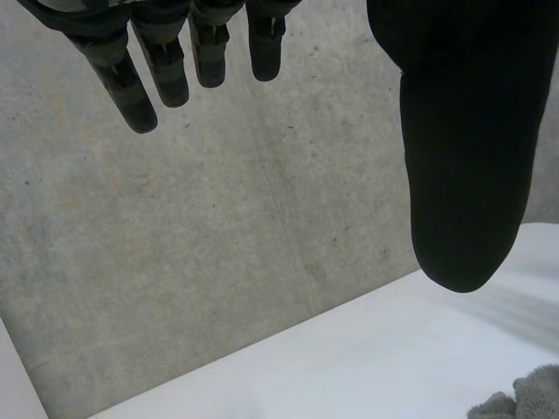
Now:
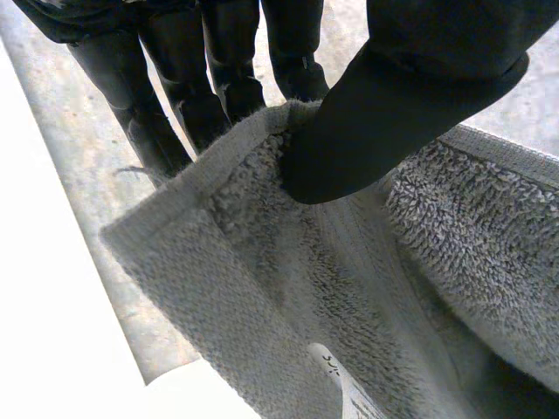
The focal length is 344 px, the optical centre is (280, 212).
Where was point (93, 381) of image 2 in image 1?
out of view
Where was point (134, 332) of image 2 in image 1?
[45, 382]
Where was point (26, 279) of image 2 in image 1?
out of view
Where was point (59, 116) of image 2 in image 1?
out of view
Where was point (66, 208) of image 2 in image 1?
out of view
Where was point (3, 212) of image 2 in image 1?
out of view
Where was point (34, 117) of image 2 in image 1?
out of view
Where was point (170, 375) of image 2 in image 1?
out of view
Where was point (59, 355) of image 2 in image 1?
out of view
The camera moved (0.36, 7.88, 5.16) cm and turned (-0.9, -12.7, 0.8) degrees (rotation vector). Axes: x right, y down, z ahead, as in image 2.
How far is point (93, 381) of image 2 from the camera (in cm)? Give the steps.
Match in image 1: out of view, so can't triangulate
Depth ≈ 61.7 cm
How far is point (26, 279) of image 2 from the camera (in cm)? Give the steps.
Match in image 1: out of view, so can't triangulate
Depth ≈ 60.6 cm
